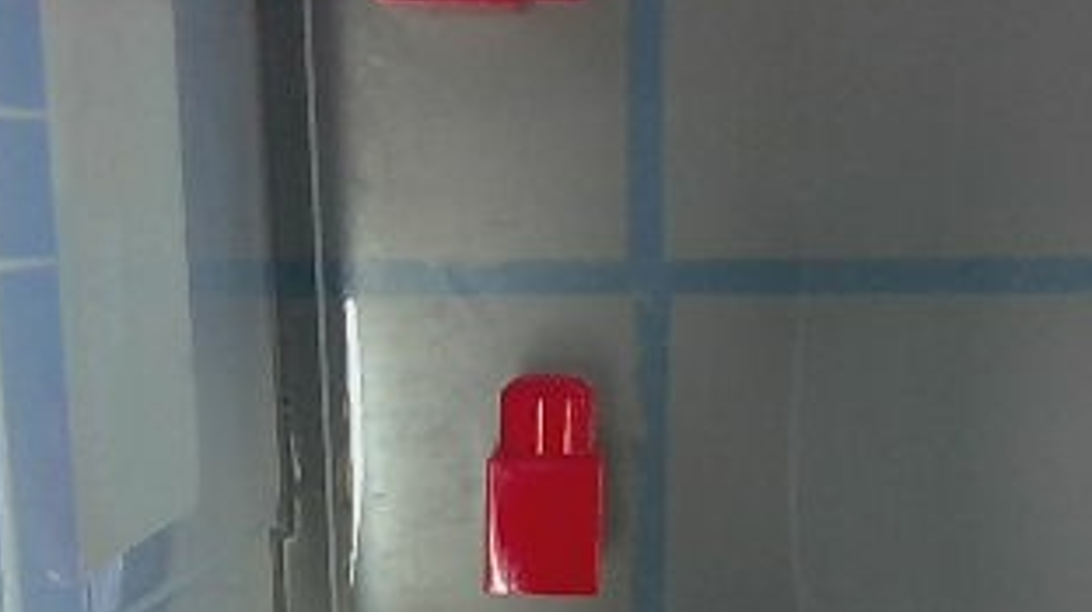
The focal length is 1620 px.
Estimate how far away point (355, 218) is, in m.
0.456
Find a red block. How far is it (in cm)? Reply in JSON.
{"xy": [544, 477], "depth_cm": 42.9}
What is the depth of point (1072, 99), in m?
0.445
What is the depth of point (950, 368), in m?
0.459
